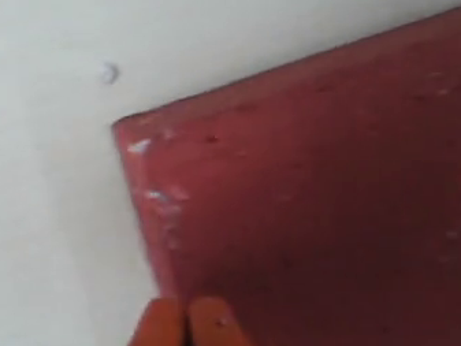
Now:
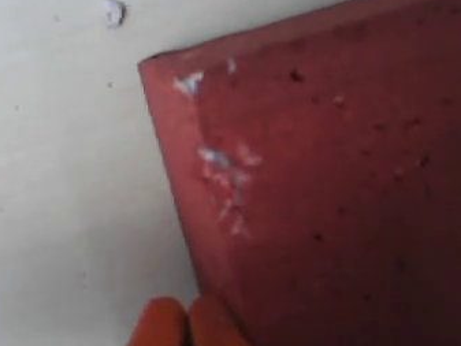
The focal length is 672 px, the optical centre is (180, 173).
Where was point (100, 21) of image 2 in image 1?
[97, 79]
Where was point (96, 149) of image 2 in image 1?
[97, 178]
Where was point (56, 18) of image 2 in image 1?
[64, 79]
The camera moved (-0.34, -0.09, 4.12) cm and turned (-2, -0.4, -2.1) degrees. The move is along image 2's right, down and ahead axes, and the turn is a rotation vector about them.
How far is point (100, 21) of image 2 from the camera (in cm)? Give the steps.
Match in image 1: (97, 79)
Lens distortion: small
Without the rotation = (97, 79) rotated by (2, 0.4, 2.1) degrees = (105, 52)
Shift in y = 52 - 21 = 31 px
Pixels from centre = 52 - 173 = -121 px
Depth = (focal length * move down - pixels from centre * move ahead) / shift = (672 * (-0.09) - (-121) * 4.12) / 31 = (-60.48 - (-498.52)) / 31 = 438.04 / 31 = 14.1 cm
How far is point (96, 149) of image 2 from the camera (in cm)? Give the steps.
Match in image 1: (97, 178)
Lens distortion: small
Without the rotation = (97, 178) rotated by (2, 0.4, 2.1) degrees = (102, 152)
Shift in x = 102 - 96 = 6 px, too small to triangulate
Depth: about 14.2 cm
